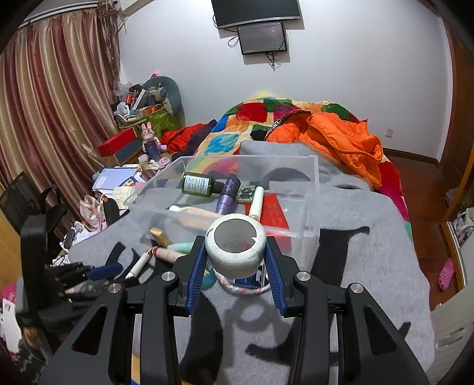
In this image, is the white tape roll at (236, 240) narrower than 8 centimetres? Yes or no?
yes
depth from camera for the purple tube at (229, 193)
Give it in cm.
29.3 centimetres
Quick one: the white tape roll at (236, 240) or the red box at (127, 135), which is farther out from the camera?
the red box
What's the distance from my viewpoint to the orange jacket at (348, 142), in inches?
16.7 inches
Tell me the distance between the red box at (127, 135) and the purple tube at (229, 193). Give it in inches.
47.7 inches
